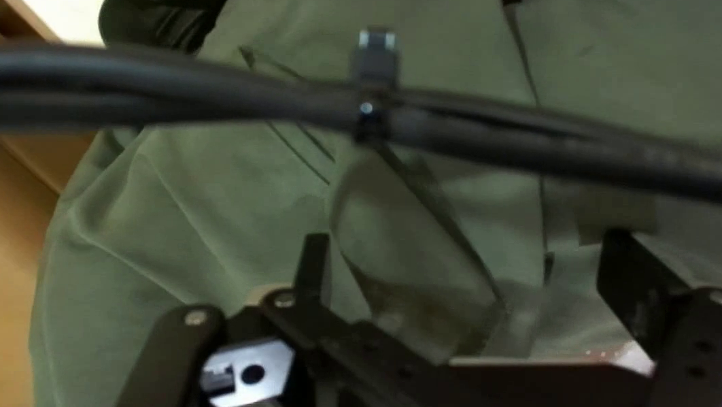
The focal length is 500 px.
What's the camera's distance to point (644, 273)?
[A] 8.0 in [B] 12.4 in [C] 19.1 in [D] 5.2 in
D
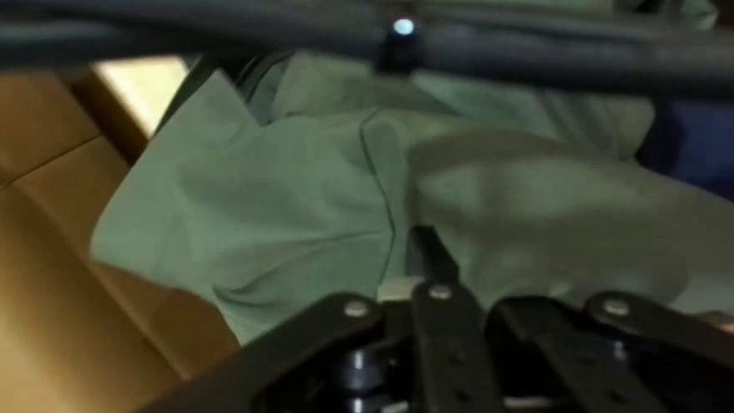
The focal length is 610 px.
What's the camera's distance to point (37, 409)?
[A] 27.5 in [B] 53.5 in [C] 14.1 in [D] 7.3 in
A
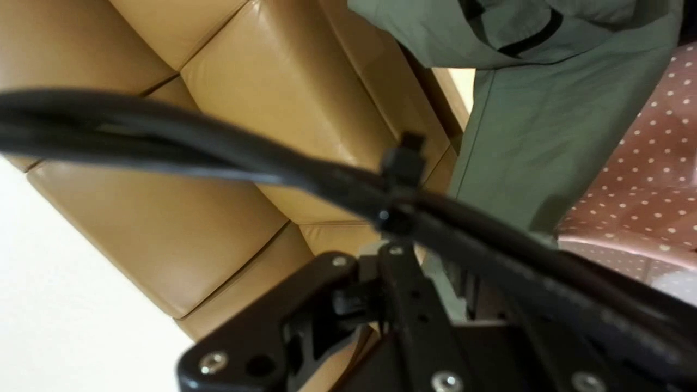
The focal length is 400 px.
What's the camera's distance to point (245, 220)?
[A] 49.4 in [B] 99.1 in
A
